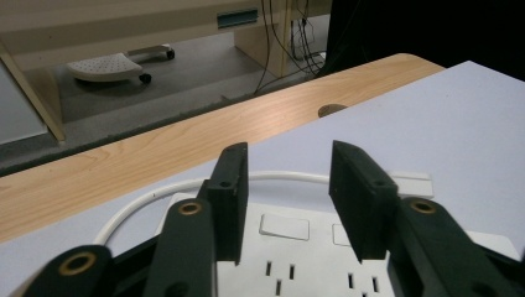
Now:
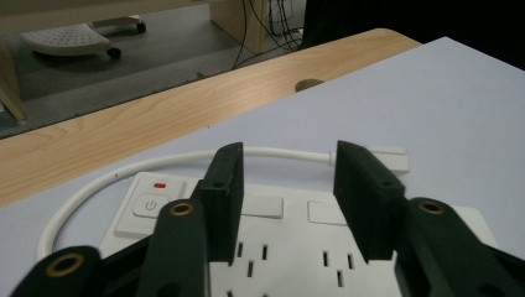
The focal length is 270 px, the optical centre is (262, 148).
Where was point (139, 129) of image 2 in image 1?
[173, 152]
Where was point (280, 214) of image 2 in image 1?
[306, 236]
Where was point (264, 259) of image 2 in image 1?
[291, 278]
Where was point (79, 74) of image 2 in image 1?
[114, 98]
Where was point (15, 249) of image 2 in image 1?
hidden
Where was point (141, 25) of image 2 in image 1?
[171, 52]
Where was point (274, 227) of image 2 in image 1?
[300, 247]
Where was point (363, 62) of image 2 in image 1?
[385, 87]
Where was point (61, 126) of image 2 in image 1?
[104, 149]
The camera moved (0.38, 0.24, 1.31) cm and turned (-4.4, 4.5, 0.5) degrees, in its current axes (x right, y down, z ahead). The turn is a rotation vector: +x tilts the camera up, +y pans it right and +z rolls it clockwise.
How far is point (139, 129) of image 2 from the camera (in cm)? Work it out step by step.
In image 1: (173, 152)
Lens distortion: small
Without the rotation = (173, 152) rotated by (4.4, -4.5, -0.5) degrees = (149, 132)
Parallax in x = 149 − 139 = 10 px
Pixels from centre = 149 − 262 = -113 px
Depth = (focal length × move right − pixels from centre × move ahead) / parallax = (270 × 0.38 − (-113) × 1.31) / 10 = (102.6 − (-148.03)) / 10 = 250.63 / 10 = 25.1 cm
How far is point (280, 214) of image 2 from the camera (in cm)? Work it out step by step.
In image 1: (306, 236)
Lens distortion: small
Without the rotation = (306, 236) rotated by (4.4, -4.5, -0.5) degrees = (284, 213)
Parallax in x = 284 − 280 = 4 px, too small to triangulate
Depth ≈ 15.1 cm
